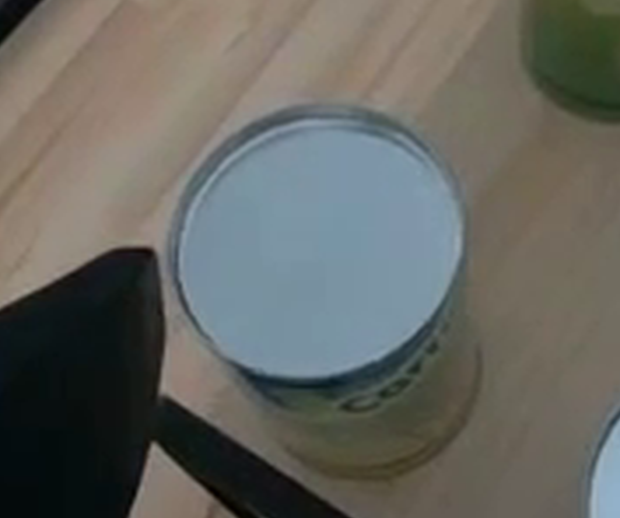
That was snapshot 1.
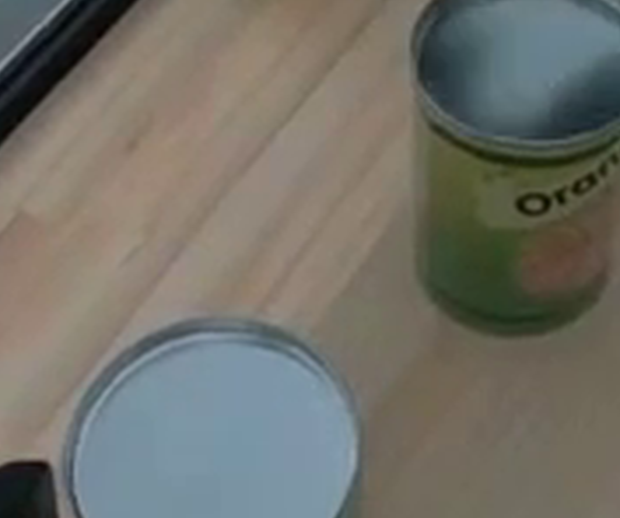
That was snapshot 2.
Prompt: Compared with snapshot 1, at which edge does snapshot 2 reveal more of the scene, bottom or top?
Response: Top.

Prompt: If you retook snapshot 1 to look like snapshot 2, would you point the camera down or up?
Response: Up.

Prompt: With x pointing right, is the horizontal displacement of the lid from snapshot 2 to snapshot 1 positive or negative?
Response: Positive.

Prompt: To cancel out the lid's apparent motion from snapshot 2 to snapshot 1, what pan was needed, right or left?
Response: Right.

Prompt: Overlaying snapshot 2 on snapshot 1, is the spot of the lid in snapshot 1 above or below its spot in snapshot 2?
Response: Above.

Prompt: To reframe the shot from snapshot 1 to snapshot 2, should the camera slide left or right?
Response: Right.

